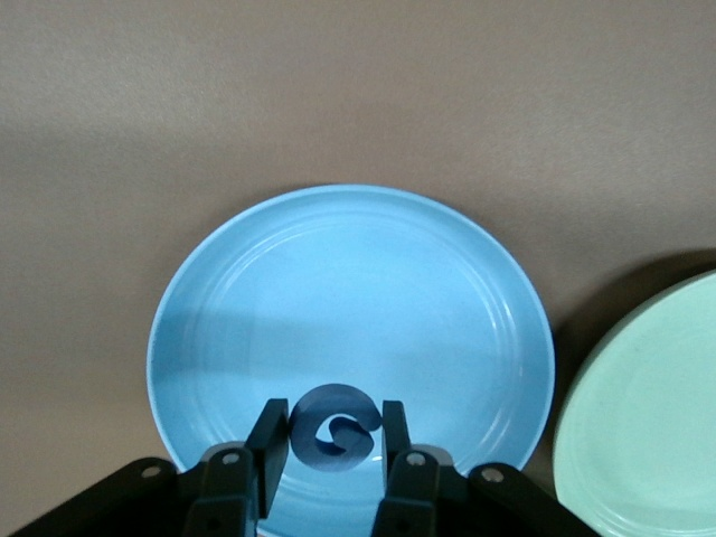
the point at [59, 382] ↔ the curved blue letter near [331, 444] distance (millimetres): 153
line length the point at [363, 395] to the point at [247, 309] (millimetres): 77
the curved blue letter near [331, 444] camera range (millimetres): 155
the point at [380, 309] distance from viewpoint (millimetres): 203
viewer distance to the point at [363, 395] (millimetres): 154
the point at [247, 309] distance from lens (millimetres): 203
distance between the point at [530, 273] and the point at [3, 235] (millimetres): 242
